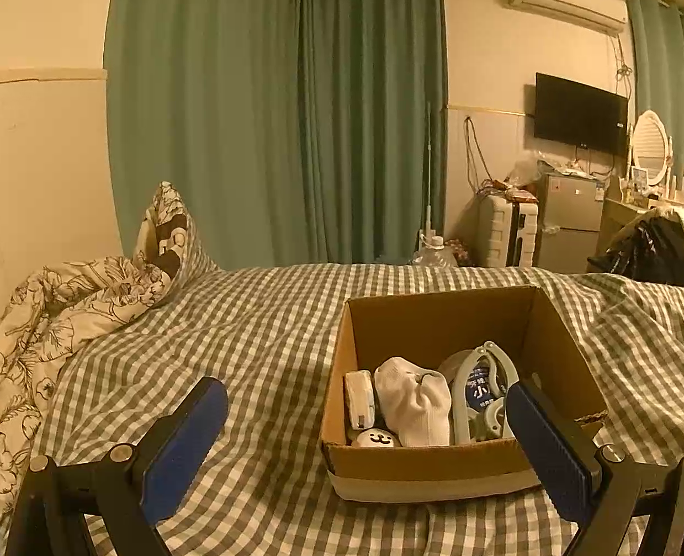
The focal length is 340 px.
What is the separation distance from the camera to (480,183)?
2013 millimetres

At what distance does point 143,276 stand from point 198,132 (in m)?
0.797

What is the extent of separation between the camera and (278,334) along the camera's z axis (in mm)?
480

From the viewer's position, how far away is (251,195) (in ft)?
4.815

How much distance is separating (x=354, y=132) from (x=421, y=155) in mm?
473

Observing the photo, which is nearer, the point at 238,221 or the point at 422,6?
the point at 238,221

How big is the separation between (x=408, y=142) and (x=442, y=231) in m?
0.643

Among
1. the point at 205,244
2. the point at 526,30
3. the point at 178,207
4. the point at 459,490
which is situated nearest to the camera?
the point at 459,490

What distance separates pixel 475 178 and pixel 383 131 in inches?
26.33

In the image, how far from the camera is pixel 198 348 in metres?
0.443

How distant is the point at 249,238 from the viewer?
148.7 cm

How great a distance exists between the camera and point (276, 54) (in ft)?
5.135

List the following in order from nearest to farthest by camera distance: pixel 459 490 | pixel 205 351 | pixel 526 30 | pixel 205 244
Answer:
pixel 459 490 < pixel 205 351 < pixel 205 244 < pixel 526 30

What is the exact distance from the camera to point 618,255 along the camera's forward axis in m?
1.084

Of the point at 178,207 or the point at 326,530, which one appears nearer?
the point at 326,530

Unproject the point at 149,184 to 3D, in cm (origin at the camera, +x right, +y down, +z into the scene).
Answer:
(-55.9, -27.0, 83.9)

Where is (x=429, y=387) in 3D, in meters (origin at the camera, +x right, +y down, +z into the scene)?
(0.074, 0.093, 0.270)

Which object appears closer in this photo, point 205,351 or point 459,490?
point 459,490

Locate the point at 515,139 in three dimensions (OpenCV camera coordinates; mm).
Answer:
(1099, -899, 1846)

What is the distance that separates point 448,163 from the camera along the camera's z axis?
2.032 metres

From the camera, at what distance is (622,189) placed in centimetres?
156.6

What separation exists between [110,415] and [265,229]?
1.430 m

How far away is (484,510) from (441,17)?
8.016 feet
